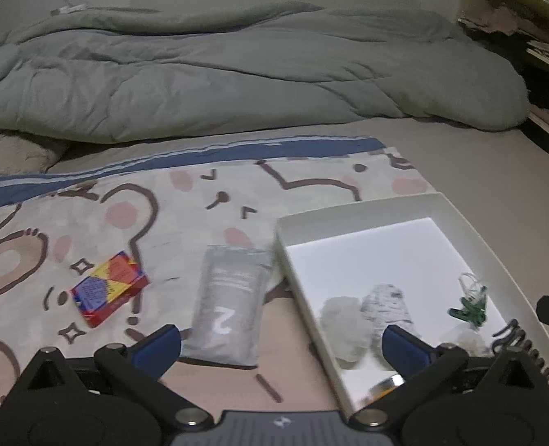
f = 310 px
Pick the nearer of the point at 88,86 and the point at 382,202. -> point at 382,202
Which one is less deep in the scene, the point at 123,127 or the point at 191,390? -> point at 191,390
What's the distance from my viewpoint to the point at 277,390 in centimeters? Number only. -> 26
